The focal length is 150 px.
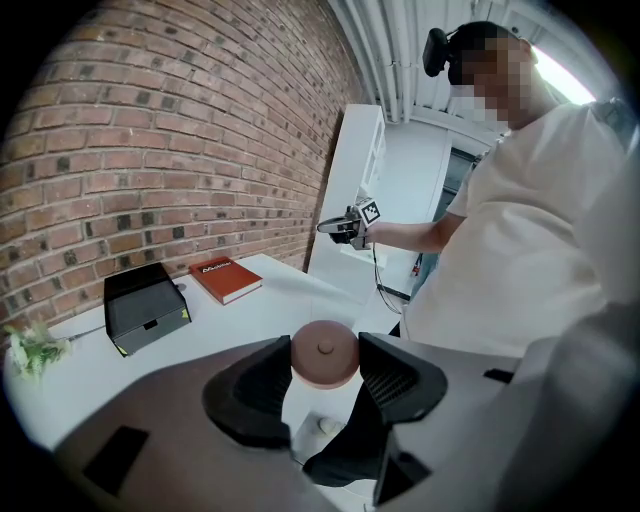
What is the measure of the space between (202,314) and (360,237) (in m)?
0.53

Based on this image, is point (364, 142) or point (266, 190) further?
point (364, 142)

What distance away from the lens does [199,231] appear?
477 mm

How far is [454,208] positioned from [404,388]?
0.50 m

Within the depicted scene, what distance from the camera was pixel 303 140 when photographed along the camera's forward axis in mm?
767

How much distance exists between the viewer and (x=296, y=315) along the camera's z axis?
1.514ft

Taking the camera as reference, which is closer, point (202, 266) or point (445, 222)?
point (445, 222)

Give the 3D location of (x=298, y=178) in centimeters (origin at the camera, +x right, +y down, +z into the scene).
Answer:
(-15.0, -51.3, 87.8)

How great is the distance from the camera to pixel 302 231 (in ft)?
3.82

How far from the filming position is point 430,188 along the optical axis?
1.76 metres

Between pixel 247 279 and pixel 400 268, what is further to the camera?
pixel 400 268

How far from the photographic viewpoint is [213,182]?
0.46m

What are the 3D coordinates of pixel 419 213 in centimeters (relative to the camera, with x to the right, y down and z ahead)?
(140.1, -67.0, 191.5)

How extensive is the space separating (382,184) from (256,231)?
2.00 metres

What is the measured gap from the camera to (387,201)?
203.9cm

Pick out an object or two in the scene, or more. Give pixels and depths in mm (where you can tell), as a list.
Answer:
- tall white cabinet (355, 181): 1005 mm
- tape measure (324, 354): 92 mm
- rough red-brick wall (151, 151)

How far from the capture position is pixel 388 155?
1855mm

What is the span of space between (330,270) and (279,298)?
2.558 ft
